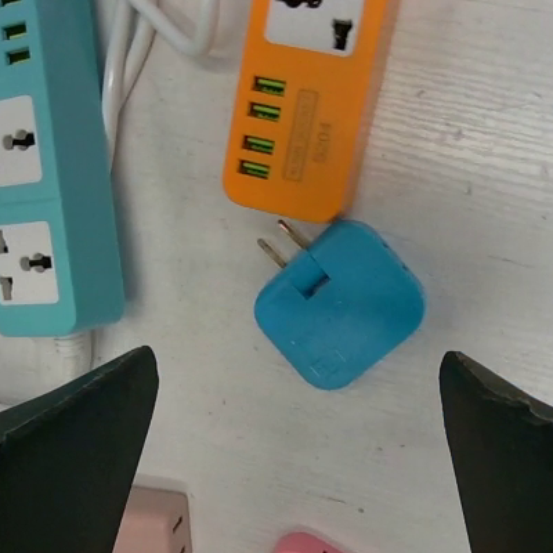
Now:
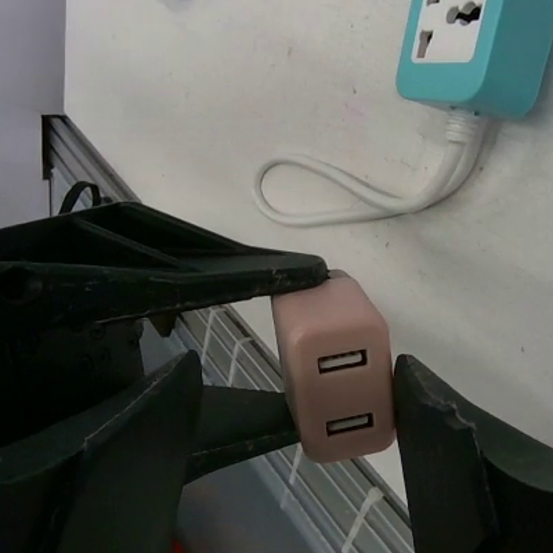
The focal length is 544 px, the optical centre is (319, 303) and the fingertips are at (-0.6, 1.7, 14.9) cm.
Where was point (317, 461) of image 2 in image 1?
out of view
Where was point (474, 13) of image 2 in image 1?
[45, 261]
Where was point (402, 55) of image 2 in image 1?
out of view
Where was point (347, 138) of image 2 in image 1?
out of view
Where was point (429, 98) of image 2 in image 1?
[30, 334]
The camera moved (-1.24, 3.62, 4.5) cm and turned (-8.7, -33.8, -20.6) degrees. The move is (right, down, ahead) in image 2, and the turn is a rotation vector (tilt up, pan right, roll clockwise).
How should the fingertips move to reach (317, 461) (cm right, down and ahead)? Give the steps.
Same point in image 1: out of view, so can't triangulate
Estimated depth ≈ 14.7 cm
Right of the camera = (x - centre x) · depth / focal length = (317 - 319) · 14.7 / 544 = -0.1 cm
Down from the camera = (y - centre y) · depth / focal length = (461 - 303) · 14.7 / 544 = 4.3 cm
Offset = (right, down, depth) - fingertips = (-0.1, 4.3, 14.7) - (-0.6, 1.7, 14.9) = (0.5, 2.6, -0.2) cm
Is that point where the fingertips would close? maybe
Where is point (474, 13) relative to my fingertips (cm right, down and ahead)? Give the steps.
Same point in image 1: (45, 261)
Lens distortion: small
With the camera's turn undone = (45, 261) rotated by (8.7, 33.8, 20.6) degrees = (422, 151)
Shift in y = 151 - 13 = 138 px
Pixels from centre = 151 - 303 = -152 px
Depth = (focal length · move down - pixels from centre · move ahead) / shift = (544 · 3.62 - (-152) · 4.5) / 138 = (1969.28 - (-684)) / 138 = 2653.28 / 138 = 19.2 cm
Right of the camera ≈ 5.5 cm
Down from the camera ≈ -10.4 cm
Offset = (right, down, depth) - fingertips = (5.5, -10.4, 19.2) - (-0.6, 1.7, 14.9) = (6.1, -12.1, 4.3) cm
Is that point where the fingertips would close? no
